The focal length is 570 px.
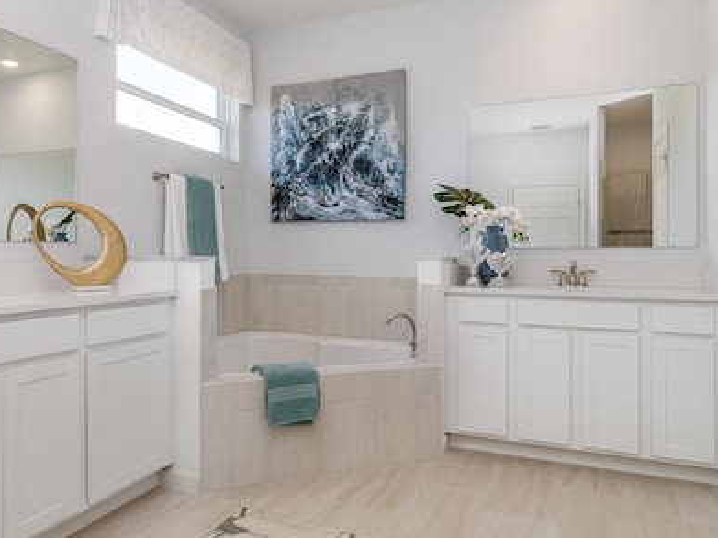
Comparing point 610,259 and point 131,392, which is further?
point 610,259

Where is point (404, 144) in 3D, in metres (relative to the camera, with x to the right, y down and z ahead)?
(0.29, -0.84, 3.86)

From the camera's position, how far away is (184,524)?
2251mm

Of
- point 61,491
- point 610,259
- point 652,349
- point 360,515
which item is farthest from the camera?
point 610,259

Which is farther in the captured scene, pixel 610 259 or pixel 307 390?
pixel 610 259

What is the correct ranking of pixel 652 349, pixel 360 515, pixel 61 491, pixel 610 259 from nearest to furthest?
pixel 61 491
pixel 360 515
pixel 652 349
pixel 610 259

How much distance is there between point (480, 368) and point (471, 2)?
7.55 ft

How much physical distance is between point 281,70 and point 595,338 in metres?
2.73

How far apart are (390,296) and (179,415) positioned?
1.74m

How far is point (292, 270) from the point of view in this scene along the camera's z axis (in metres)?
4.12

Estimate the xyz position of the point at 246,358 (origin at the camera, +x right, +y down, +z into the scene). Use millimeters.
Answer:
(-778, 616, 3872)

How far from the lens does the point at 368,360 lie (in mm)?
3705

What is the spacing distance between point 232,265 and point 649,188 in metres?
2.67

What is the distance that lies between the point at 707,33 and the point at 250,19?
108 inches

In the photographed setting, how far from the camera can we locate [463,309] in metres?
3.20

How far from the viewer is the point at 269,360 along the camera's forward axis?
3.89m

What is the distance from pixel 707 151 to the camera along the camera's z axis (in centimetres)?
331

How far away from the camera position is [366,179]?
392 centimetres

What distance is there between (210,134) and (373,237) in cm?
134

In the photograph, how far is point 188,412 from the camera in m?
2.55

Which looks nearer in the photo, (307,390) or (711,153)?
(307,390)

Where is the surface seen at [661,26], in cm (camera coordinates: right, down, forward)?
(168, -136, 339)

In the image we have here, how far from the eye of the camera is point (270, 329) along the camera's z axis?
13.5ft
